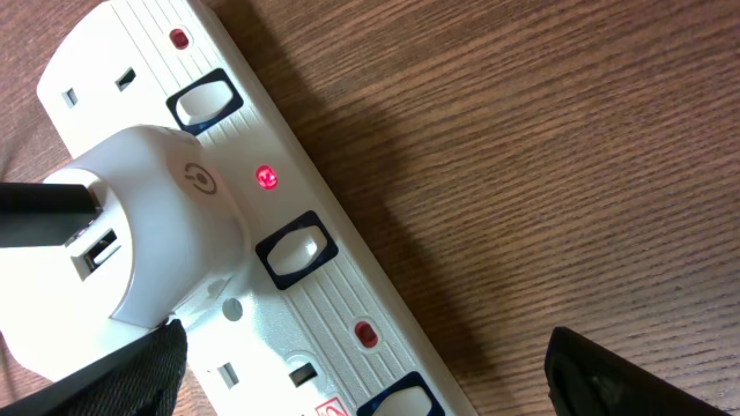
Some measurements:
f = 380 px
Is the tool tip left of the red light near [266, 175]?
No.
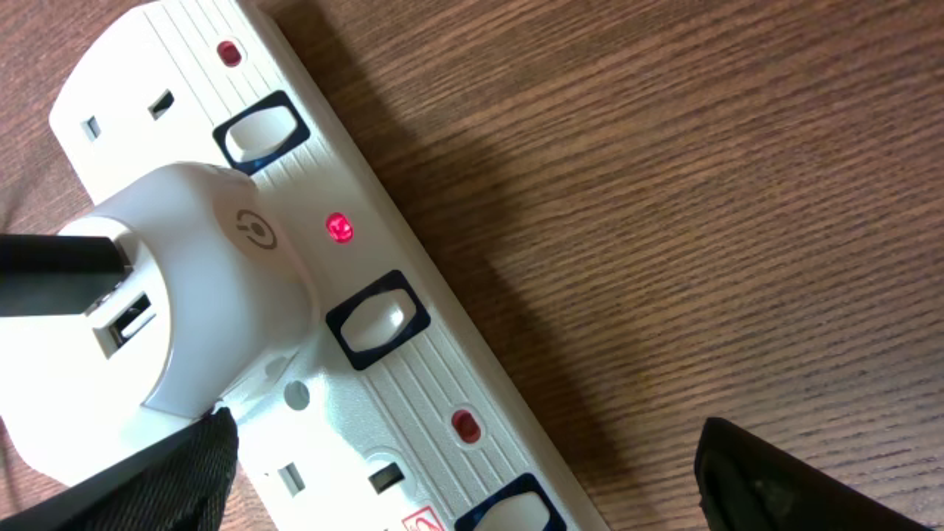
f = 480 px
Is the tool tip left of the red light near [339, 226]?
No.
